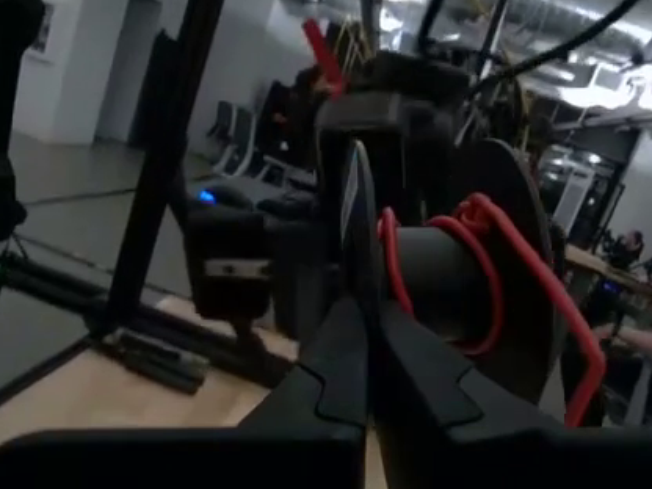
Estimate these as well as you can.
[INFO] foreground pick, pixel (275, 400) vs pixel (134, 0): Pixel (275, 400).
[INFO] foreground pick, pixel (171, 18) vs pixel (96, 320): Pixel (96, 320).
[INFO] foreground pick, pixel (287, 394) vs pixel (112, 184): Pixel (287, 394).
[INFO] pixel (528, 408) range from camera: 0.064 m.
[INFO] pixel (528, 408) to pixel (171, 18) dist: 6.566 m.
